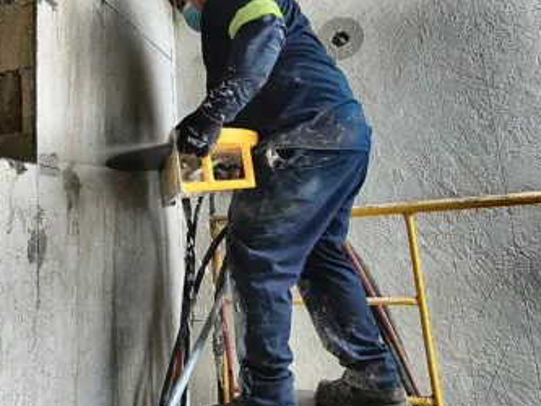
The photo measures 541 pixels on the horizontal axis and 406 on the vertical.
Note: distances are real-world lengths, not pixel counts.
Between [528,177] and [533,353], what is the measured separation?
2.36ft

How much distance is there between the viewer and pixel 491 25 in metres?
2.25

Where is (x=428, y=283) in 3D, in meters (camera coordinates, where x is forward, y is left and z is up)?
(2.22, -0.68, -0.34)

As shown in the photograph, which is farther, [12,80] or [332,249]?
[332,249]

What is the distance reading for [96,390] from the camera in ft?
4.77

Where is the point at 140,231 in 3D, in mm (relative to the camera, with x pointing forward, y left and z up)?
(1840, 551, -117)

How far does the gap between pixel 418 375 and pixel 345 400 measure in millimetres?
782

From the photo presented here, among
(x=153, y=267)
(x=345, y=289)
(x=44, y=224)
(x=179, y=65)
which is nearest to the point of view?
(x=44, y=224)

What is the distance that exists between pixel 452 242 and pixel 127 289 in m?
1.44

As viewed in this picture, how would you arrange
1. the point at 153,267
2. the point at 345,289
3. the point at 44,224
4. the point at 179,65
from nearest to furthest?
the point at 44,224 < the point at 345,289 < the point at 153,267 < the point at 179,65

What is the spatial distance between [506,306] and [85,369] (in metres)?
1.73

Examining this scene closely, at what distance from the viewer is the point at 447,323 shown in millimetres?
2183

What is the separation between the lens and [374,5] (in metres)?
2.36

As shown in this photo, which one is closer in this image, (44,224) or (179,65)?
(44,224)

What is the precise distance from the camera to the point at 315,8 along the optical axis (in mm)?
2408

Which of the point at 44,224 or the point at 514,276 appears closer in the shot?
the point at 44,224

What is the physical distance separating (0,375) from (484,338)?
6.22 ft

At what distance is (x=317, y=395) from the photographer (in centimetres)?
166

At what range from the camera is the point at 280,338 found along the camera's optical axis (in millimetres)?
1306

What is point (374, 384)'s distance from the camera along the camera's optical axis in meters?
1.53

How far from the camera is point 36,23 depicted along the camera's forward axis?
1.25 meters

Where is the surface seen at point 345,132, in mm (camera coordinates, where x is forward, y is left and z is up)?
(1441, -220, 225)

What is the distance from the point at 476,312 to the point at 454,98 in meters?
0.96
